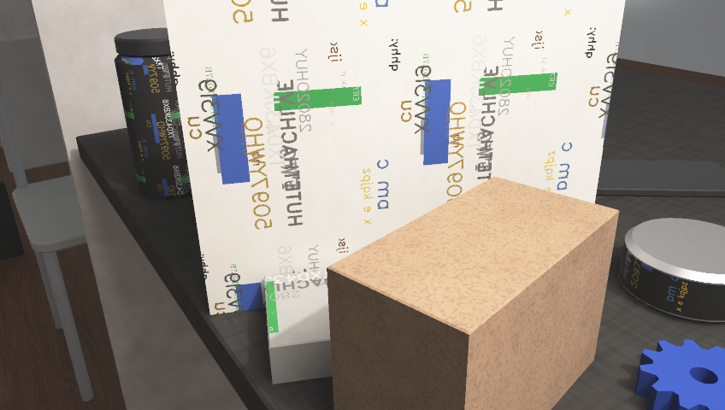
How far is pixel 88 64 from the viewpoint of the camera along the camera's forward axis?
29.89 inches

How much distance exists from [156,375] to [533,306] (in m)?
0.845

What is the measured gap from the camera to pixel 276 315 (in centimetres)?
34.7

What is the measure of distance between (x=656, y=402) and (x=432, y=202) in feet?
0.551

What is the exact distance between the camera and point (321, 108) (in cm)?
35.2

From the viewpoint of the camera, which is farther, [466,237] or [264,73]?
[264,73]

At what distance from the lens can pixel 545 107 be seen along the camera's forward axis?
15.01 inches

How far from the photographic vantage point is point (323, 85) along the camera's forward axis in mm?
347

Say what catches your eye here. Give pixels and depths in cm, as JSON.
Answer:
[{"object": "jar", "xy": [152, 113], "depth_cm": 52.6}]

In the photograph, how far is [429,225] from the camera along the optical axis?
0.967 feet

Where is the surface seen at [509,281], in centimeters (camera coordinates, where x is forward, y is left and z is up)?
(24.7, -6.0, -3.1)

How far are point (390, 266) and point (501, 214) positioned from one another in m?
0.075

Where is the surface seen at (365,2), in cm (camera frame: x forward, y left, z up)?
(33.3, -0.2, 11.1)

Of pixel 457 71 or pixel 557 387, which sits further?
pixel 457 71

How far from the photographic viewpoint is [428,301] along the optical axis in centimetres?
23.5

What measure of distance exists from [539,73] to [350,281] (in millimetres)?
198

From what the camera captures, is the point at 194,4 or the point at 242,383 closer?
the point at 194,4

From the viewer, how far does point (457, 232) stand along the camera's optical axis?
0.941ft
